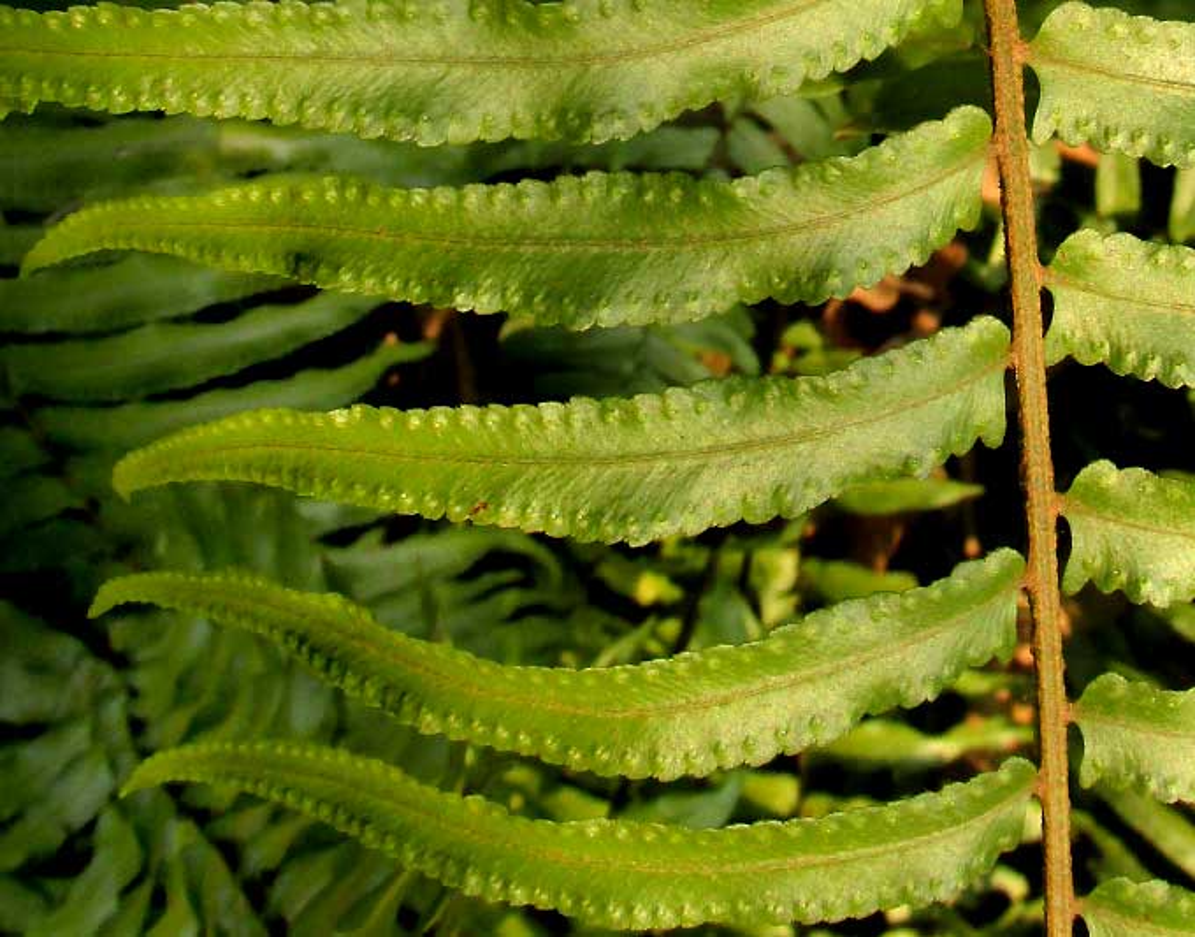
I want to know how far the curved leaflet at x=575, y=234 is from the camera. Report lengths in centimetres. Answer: Close to 20.0 centimetres.
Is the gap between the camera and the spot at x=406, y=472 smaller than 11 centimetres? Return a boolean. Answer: false
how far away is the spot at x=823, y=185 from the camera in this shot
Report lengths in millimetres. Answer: Roughly 204 millimetres from the viewpoint.
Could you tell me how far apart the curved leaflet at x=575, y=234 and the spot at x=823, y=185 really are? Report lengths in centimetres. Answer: approx 2.5 centimetres
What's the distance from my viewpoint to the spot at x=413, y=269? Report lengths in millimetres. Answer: The camera is 197 millimetres from the spot at x=413, y=269.
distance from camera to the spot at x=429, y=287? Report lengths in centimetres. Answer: Roughly 19.7 centimetres from the viewpoint.
